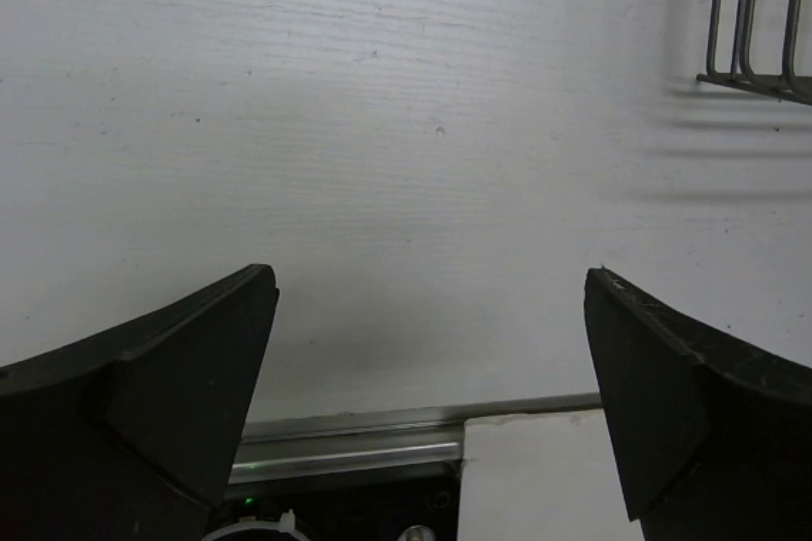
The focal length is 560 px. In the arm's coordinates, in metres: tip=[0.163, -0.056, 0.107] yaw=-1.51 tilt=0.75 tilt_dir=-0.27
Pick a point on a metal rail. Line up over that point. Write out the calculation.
Metal rail: at (357, 434)
Spot straight below the gripper: (368, 217)
Gap right in the picture ≈ -0.008 m
Gap up in the picture ≈ -0.105 m
Picture right, in the arm's axes = (cos(yaw), sin(yaw)) = (cos(-1.51), sin(-1.51)) = (0.061, -0.998)
Picture up, in the arm's axes = (-sin(yaw), cos(yaw)) = (0.998, 0.061)
Move = gap right · picture right + gap up · picture up = -0.008 · (0.061, -0.998) + (-0.105) · (0.998, 0.061) = (-0.105, 0.002) m
Target = tip + move = (0.163, -0.056) + (-0.105, 0.002) = (0.058, -0.054) m
Length of the move = √((-0.105)² + 0.002²) = 0.105 m
Lined up before moving (within 0.02 m)? 0.105 ≥ 0.02, so no
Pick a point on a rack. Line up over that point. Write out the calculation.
Rack: at (792, 13)
Spot straight below the gripper: (368, 217)
Gap right in the picture ≈ 0.211 m
Gap up in the picture ≈ 0.092 m
Picture right, in the arm's axes = (cos(yaw), sin(yaw)) = (cos(-1.51), sin(-1.51)) = (0.061, -0.998)
Picture up, in the arm's axes = (-sin(yaw), cos(yaw)) = (0.998, 0.061)
Move = gap right · picture right + gap up · picture up = 0.211 · (0.061, -0.998) + 0.092 · (0.998, 0.061) = (0.105, -0.205) m
Target = tip + move = (0.163, -0.056) + (0.105, -0.205) = (0.268, -0.261) m
Length of the move = √(0.105² + (-0.205)²) = 0.230 m
Lined up before moving (within 0.02 m)? 0.230 ≥ 0.02, so no
